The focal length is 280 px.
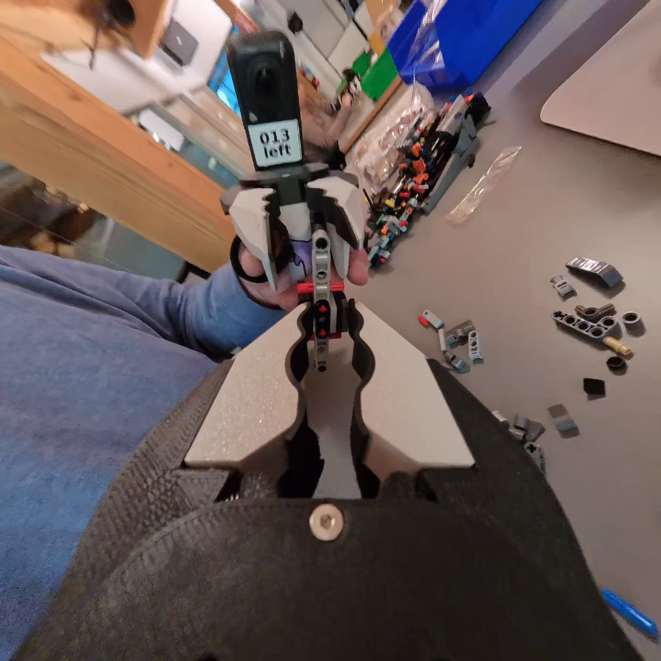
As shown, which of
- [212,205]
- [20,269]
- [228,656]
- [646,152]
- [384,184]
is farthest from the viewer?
[212,205]

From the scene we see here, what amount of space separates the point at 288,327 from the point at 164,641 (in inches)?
3.31

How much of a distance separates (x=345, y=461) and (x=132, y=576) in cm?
26.0

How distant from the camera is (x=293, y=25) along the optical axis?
14.099 ft

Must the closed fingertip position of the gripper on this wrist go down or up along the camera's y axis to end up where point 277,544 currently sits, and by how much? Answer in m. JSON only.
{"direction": "down", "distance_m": 0.051}

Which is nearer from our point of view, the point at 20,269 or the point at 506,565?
the point at 506,565

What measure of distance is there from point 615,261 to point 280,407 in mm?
231

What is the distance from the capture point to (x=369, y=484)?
23.8 cm

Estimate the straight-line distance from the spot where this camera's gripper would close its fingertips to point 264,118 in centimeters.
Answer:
16.6

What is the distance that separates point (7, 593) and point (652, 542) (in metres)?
0.343

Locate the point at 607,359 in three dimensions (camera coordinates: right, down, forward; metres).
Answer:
(0.160, 0.017, 0.161)

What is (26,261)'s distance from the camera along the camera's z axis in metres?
0.293

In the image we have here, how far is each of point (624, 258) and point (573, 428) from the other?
113 mm

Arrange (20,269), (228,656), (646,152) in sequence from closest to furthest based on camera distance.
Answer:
(228,656), (646,152), (20,269)

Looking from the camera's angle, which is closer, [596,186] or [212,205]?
[596,186]

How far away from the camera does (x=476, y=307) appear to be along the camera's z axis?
9.56 inches

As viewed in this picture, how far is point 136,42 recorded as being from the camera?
147.53 inches

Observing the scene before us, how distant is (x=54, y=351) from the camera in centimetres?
24.6

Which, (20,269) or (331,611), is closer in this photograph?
(331,611)

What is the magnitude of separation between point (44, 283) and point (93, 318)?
0.052m

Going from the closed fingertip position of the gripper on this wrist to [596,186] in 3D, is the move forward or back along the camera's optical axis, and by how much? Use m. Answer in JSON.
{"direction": "forward", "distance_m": 0.056}

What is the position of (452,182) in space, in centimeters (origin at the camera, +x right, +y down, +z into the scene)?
(15.3, -18.5, 34.7)

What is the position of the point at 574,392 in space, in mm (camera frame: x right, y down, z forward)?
(146, 37, 166)

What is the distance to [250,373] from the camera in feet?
0.287

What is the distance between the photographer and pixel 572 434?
15.8 cm

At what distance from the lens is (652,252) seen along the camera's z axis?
0.546 ft

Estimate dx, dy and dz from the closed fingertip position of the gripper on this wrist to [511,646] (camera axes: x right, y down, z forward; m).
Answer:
(0.024, 0.057, -0.115)
